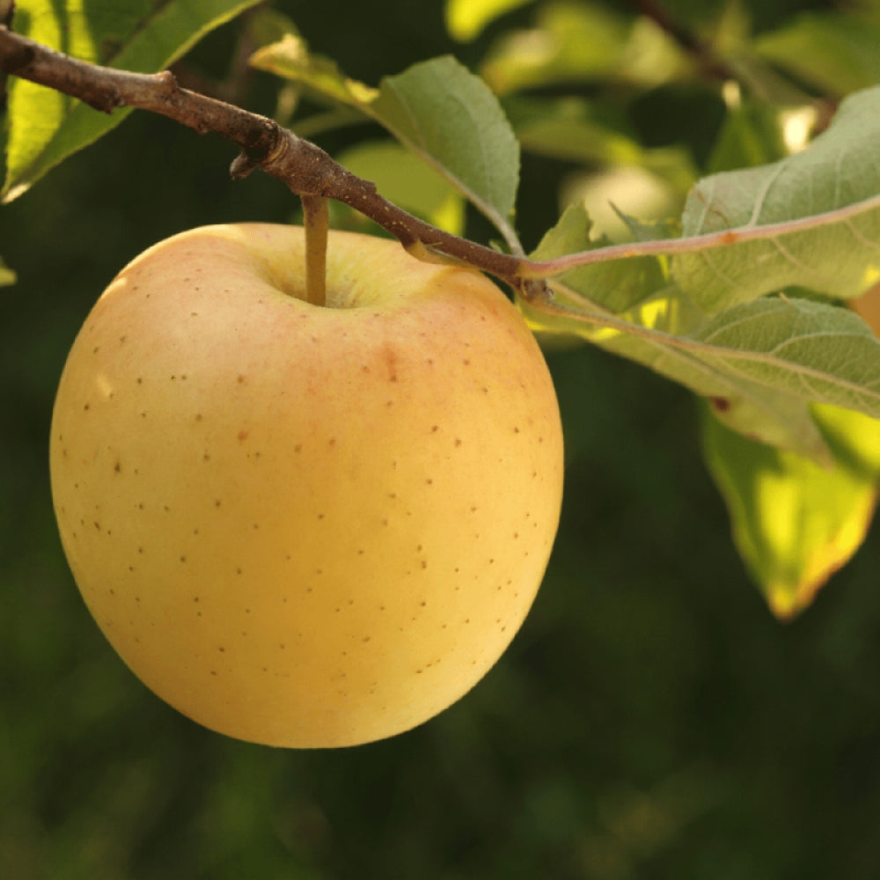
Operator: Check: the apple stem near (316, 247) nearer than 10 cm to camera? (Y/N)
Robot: N
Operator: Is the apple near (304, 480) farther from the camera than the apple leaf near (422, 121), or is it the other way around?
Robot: the apple leaf
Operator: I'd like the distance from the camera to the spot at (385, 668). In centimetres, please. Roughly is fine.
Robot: 22 cm
